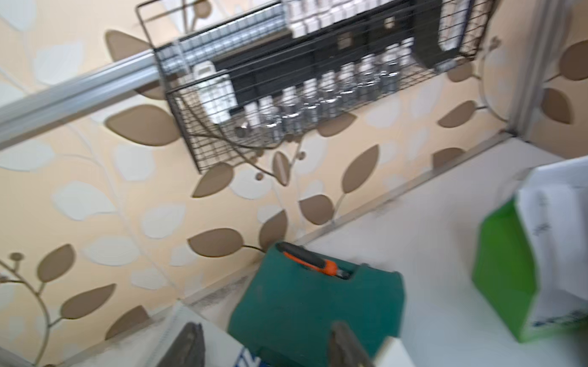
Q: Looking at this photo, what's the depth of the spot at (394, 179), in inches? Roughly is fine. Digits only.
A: 27
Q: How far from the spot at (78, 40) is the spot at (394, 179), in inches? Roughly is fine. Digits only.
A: 25
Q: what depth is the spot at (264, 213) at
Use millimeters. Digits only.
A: 573
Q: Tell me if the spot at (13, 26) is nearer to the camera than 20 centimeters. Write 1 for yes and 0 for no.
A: 0
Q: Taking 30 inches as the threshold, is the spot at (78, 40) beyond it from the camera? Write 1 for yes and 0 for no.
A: 0
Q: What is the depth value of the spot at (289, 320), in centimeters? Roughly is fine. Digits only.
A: 44
